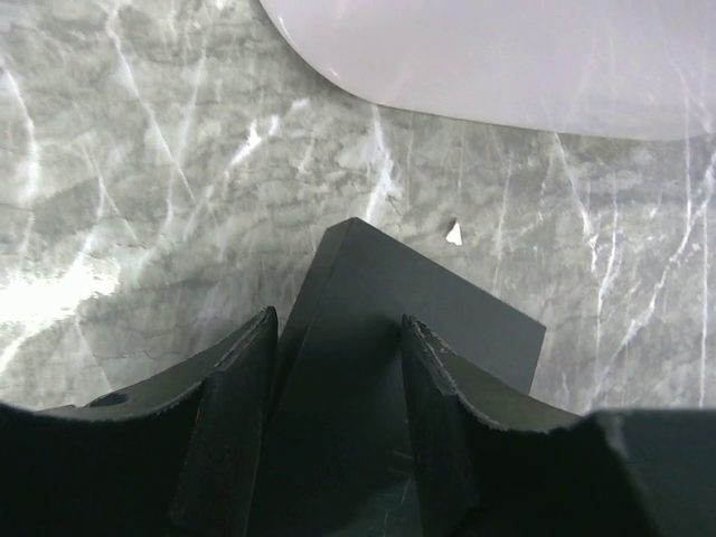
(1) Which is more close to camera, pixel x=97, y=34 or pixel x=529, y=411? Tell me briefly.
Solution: Pixel x=529, y=411 is nearer the lens.
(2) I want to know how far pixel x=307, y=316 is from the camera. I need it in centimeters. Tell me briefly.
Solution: Approximately 14.3 cm.
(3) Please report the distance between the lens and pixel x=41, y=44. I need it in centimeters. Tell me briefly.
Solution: Somewhere near 13.3 cm.
